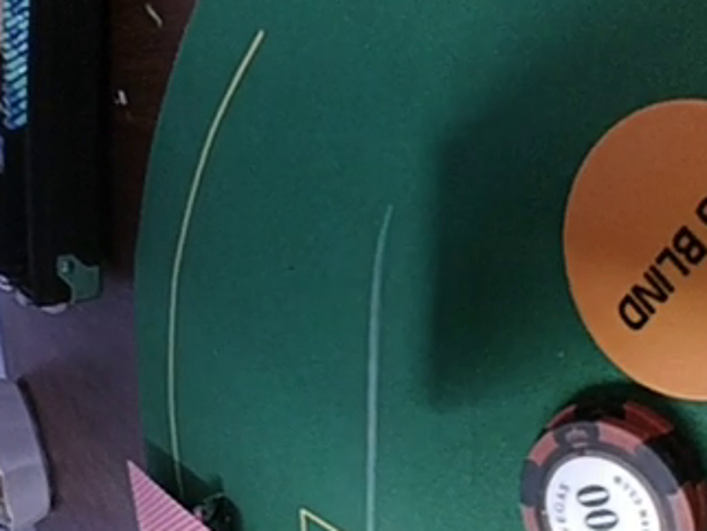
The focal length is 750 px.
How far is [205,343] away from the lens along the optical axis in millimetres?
262

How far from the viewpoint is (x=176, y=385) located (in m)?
0.290

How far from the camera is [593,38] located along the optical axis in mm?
121

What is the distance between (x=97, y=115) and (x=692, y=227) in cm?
26.4

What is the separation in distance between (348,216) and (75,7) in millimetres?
181

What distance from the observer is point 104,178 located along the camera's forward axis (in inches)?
12.64

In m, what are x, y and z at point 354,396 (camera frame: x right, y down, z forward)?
(0.000, 0.034, 0.195)

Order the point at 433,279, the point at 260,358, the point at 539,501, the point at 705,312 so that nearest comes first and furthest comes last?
the point at 705,312, the point at 539,501, the point at 433,279, the point at 260,358

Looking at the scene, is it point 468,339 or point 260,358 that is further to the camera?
point 260,358

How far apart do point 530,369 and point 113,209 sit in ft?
0.755

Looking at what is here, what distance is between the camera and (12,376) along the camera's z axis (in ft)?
1.992

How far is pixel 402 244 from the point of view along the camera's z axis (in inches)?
6.71

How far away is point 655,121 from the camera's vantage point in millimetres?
112

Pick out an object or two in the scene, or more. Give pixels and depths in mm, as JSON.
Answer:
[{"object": "orange button", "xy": [701, 251], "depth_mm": 109}, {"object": "red-and-black chip", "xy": [613, 505], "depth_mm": 125}]

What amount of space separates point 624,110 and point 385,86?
0.063 m

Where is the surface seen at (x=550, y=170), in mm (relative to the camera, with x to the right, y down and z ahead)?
(36, -18, 134)

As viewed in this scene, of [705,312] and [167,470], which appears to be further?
[167,470]

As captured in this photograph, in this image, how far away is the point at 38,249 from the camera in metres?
0.296
